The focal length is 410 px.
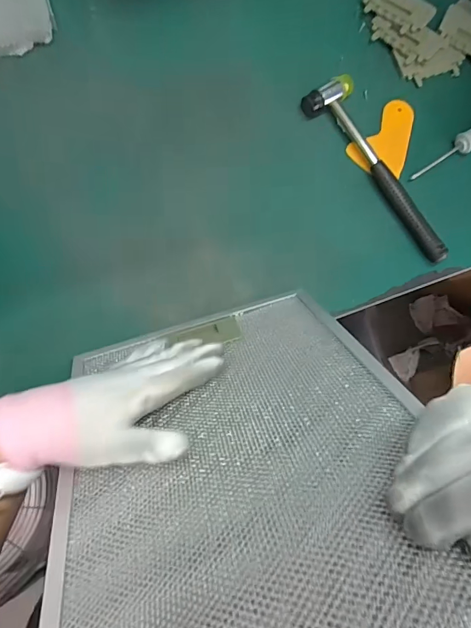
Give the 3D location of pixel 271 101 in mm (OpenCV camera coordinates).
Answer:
(43, -254, 486)

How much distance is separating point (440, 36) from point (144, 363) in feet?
1.704

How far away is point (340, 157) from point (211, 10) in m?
0.238

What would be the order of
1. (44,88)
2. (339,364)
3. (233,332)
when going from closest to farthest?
(339,364)
(233,332)
(44,88)

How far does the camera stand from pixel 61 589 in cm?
24.0

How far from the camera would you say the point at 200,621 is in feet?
0.777

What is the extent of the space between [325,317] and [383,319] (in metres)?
0.949

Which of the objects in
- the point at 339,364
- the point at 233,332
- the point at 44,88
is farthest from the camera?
the point at 44,88

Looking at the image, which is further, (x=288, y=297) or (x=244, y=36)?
(x=244, y=36)

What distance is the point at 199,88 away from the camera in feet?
1.573

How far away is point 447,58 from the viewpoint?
0.496 meters

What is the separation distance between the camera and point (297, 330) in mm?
388

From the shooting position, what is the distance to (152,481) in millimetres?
294

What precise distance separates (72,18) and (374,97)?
367mm

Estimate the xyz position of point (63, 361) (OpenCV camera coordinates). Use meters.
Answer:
(-0.176, 0.049, 0.418)

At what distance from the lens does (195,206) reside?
46.4cm

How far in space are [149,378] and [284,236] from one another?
235 millimetres

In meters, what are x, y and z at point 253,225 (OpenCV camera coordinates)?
(0.021, -0.102, 0.468)

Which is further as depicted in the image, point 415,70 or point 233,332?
point 415,70

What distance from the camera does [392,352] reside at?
4.154 ft

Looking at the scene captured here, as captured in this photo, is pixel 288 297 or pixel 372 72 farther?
pixel 372 72

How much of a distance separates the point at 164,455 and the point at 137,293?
0.211 meters

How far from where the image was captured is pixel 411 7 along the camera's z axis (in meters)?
0.492
